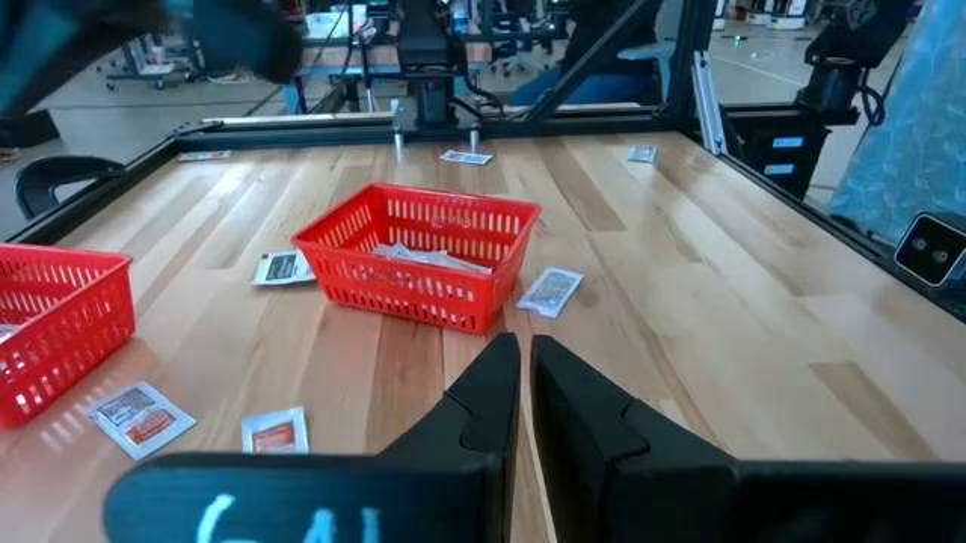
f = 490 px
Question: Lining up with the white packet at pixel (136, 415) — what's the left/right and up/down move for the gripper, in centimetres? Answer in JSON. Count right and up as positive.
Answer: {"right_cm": -21.3, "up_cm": -11.6}

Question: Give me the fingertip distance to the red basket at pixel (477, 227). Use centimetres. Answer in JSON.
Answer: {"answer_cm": 30.2}

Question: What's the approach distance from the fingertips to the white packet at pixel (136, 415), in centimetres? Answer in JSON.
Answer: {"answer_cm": 13.8}

